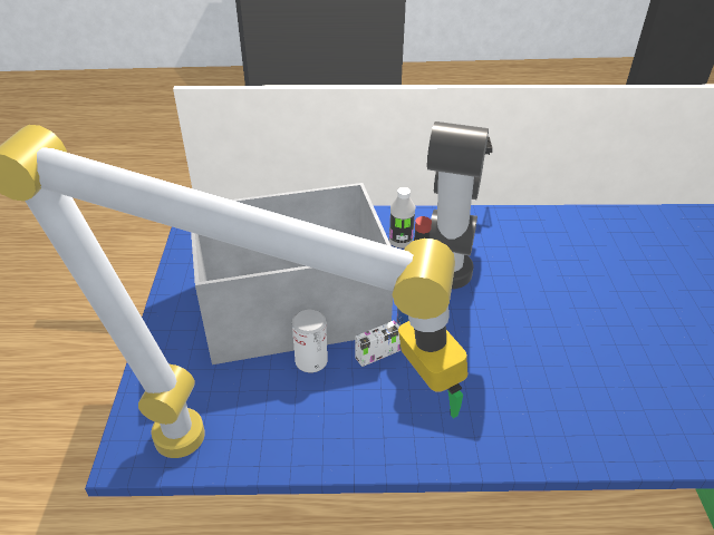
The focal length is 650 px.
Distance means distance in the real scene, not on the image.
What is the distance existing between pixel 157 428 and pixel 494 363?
0.669m

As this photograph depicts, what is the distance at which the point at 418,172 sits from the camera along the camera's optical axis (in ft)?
6.315

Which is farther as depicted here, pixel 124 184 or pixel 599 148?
pixel 599 148

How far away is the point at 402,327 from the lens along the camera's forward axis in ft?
2.979

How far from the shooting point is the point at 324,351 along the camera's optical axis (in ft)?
4.207

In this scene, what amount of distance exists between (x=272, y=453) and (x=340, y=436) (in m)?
0.127

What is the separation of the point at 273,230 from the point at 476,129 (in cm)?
52.4

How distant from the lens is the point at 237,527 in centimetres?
185.3

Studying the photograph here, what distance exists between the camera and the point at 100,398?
2199mm

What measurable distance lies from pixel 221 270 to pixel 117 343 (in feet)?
1.672

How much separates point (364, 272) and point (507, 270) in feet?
2.762

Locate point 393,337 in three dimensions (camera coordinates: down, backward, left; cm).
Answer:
(14.2, -131.0, -7.4)

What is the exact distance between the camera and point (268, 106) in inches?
69.98

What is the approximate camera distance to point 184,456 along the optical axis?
1.153 m

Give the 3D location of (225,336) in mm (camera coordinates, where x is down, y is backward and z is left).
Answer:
(136, -1277, 260)

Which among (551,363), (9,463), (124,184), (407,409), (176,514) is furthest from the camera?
(9,463)

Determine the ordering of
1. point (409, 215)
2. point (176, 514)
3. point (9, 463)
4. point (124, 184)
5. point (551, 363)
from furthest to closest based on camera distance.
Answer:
point (9, 463) > point (176, 514) > point (409, 215) > point (551, 363) > point (124, 184)

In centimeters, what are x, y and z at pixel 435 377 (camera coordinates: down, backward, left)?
(14.4, -84.5, -10.3)

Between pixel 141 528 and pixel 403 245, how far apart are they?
3.659ft

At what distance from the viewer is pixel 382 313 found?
134.3 centimetres

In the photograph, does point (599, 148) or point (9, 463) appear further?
point (9, 463)

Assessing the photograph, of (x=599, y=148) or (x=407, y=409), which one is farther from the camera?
(x=599, y=148)

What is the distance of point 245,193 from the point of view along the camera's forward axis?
1963 millimetres
